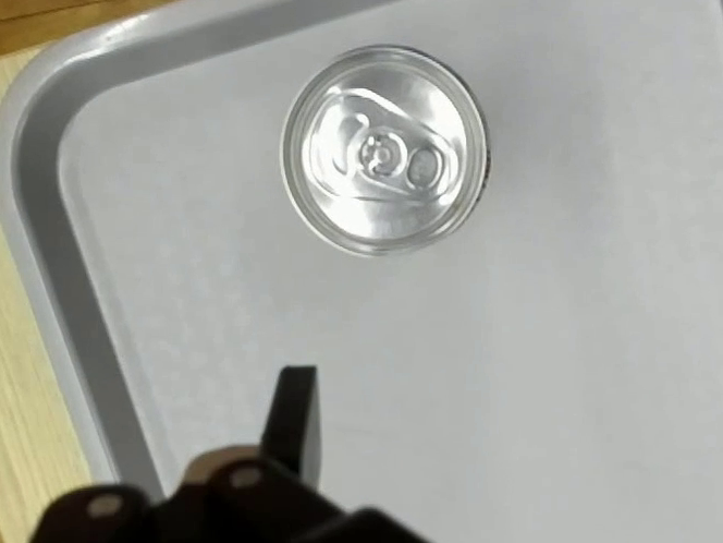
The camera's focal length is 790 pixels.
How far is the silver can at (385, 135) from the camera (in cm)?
20.2
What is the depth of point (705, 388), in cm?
31.9
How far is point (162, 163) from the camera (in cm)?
31.7
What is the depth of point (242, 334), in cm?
32.9
